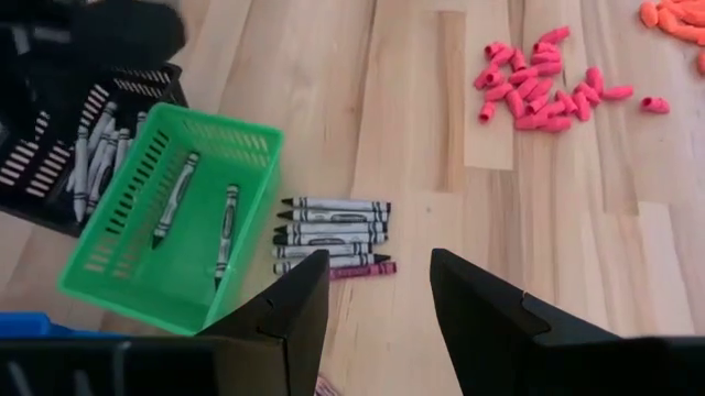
Comparing the maroon crayon at <386, 268> with the grey crayon at <234, 190>, the object farther away from the gripper's fingertips is the grey crayon.
In the image, the sideways direction toward the green basket at <150, 284> for the gripper is left.
The vertical direction in the picture that takes the green basket at <150, 284> to the grey crayon at <234, 190> is up.
